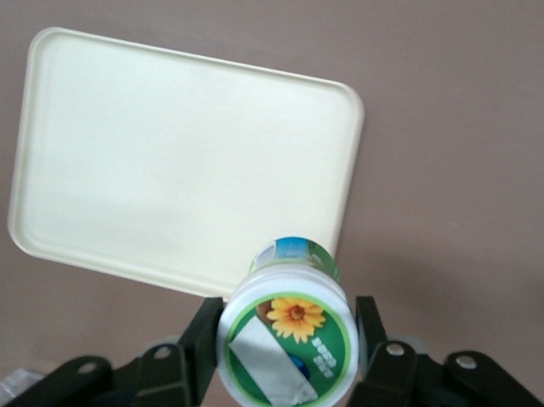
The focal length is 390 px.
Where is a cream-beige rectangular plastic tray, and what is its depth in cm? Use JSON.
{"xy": [166, 162], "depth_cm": 44.4}
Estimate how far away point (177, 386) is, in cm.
9.3
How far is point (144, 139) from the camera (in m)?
0.44
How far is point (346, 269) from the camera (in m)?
0.44
